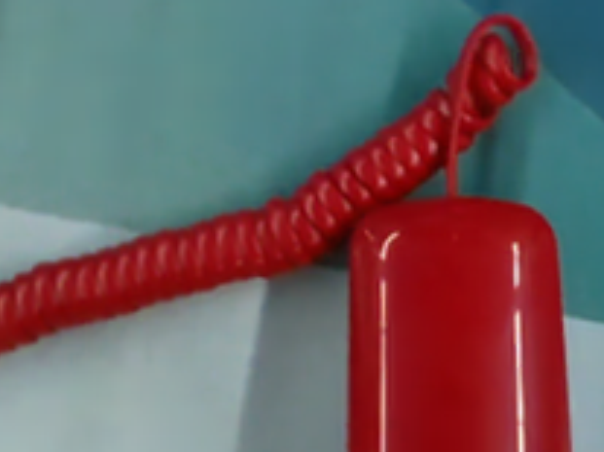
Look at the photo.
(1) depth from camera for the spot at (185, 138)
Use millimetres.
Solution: 299 mm
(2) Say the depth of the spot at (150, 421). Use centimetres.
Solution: 30.0 cm
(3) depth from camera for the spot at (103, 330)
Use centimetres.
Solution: 30.1 cm
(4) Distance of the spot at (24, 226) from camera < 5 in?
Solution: no
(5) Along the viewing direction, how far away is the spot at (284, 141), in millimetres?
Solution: 298 mm
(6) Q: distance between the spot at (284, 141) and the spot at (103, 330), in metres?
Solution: 0.058 m
